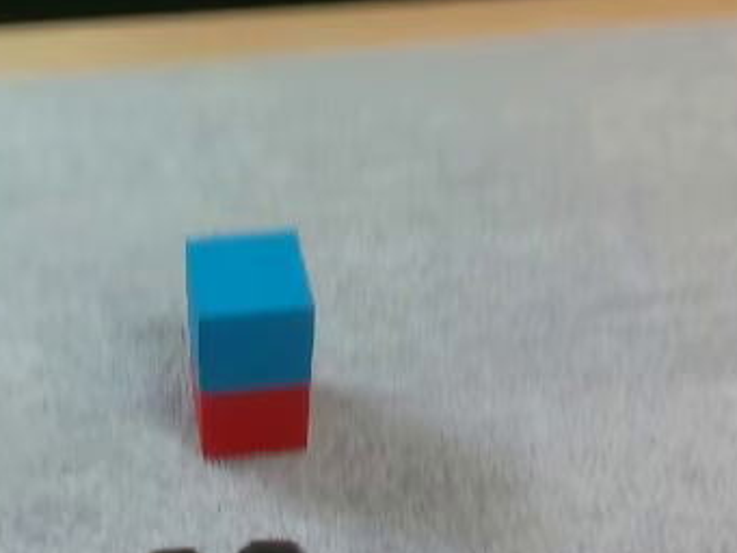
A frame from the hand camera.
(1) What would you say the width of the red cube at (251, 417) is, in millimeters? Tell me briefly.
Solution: The real width of the red cube at (251, 417) is roughly 38 millimeters.
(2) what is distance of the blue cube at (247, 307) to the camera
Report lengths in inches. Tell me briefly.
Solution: The depth of the blue cube at (247, 307) is 16.6 inches.
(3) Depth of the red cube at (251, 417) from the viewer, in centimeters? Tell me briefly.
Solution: The red cube at (251, 417) appears at a camera distance of 45.7 centimeters.
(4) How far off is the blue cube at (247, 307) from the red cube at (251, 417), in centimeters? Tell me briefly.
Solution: Straight-line distance, the red cube at (251, 417) to the blue cube at (247, 307): 5.4 centimeters.
